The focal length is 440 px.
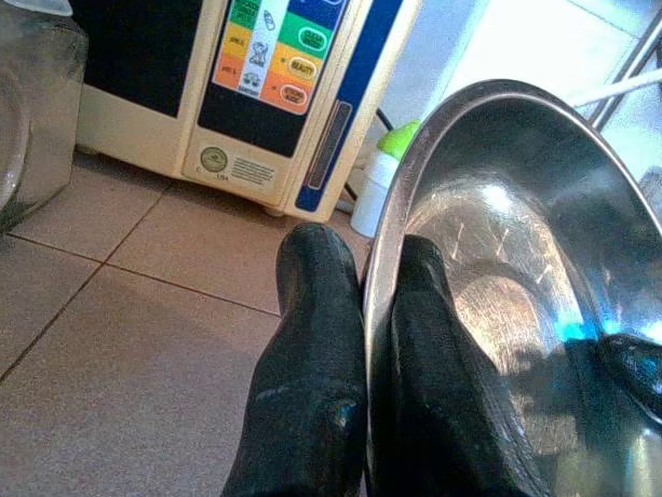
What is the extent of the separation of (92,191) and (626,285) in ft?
1.04

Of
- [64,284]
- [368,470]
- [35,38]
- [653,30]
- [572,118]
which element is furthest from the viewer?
[653,30]

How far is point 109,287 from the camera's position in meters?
0.23

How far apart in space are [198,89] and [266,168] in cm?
7.1

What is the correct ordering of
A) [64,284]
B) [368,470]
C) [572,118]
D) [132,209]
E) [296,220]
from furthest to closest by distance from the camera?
1. [296,220]
2. [132,209]
3. [64,284]
4. [572,118]
5. [368,470]

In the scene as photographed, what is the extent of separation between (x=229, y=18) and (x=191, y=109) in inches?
2.53

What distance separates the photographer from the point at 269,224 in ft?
1.19

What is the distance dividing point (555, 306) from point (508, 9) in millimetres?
376

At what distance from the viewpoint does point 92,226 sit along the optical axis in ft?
0.88

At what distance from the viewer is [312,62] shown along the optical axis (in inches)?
11.54

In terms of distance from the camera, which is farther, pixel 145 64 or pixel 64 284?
pixel 145 64

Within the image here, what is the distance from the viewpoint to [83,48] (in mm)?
232

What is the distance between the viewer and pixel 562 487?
5.98 inches

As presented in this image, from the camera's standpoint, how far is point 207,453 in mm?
176

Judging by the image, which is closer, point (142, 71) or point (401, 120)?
point (142, 71)

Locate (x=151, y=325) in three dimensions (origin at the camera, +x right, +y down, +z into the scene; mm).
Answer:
(-92, 40, 223)

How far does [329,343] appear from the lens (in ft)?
0.21

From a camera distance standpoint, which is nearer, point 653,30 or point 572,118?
point 572,118

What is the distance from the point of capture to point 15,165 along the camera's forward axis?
20.7 centimetres

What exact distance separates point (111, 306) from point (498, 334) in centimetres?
18.6

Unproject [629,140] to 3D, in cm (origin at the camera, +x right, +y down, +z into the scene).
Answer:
(36.0, -13.0, 52.1)

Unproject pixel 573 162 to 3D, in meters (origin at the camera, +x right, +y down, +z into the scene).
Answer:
(0.096, -0.034, 0.172)

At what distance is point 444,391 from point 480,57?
0.48 metres
